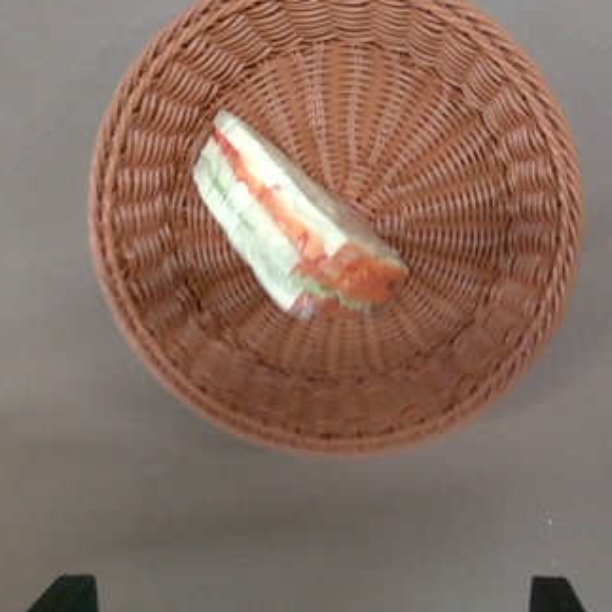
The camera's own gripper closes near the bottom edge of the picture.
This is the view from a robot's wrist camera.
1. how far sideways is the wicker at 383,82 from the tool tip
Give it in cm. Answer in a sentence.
The horizontal offset in the image from the tool tip to the wicker at 383,82 is 2.0 centimeters to the right.
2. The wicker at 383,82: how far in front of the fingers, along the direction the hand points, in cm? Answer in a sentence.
Counting only the direction the gripper points, the wicker at 383,82 is ahead of the jaw tips by 32.3 centimeters.
